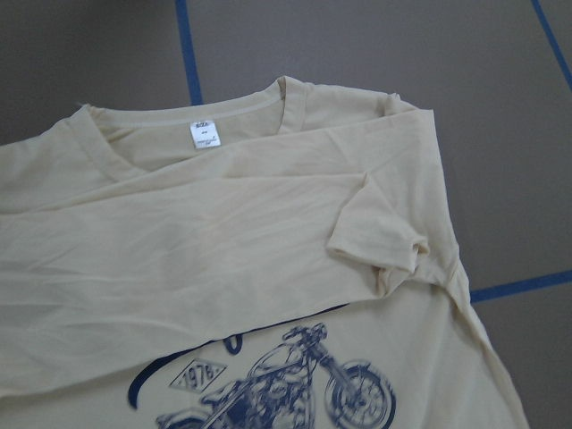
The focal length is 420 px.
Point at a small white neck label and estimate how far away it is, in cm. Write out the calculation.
Location: (206, 136)
Opposite edges: (193, 137), (216, 131)
Apparent size = sqrt((216 - 193)^2 + (137 - 131)^2) = 24 px
Real size ≈ 2.0 cm
Depth = focal length * real size / apparent size = 420 * 2.0 / 24 = 35.0 cm
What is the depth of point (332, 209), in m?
0.348
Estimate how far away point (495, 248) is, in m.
0.364
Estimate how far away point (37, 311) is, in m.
0.284
